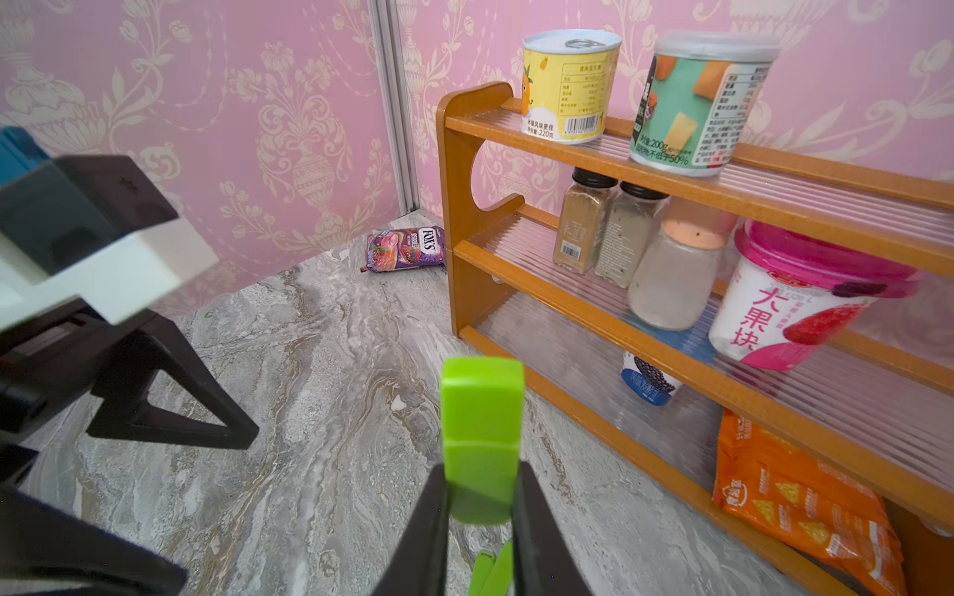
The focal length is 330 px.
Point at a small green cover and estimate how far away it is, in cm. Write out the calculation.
Pixel: (482, 383)
Endpoints: (443, 441), (519, 441)
Apparent size = 519 - 443 = 76 px
True size ≈ 1.8 cm
Distance from the camera = focal length * true size / apparent size = 330 * 1.8 / 76 = 7.8 cm
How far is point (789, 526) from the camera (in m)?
0.289
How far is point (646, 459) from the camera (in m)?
0.355
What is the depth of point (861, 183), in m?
0.211
